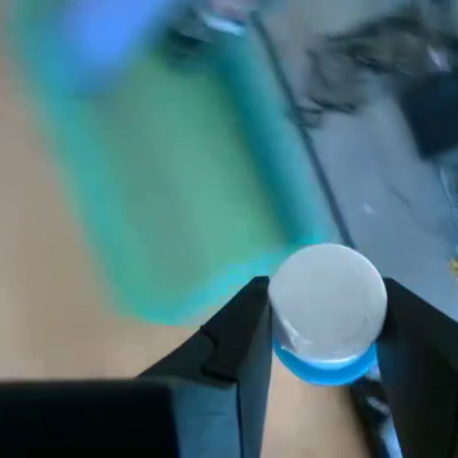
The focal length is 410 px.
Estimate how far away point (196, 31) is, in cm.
33.1
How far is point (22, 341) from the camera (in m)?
0.245
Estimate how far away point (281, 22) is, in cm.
195.4
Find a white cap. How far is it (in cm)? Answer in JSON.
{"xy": [327, 285], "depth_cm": 9.0}
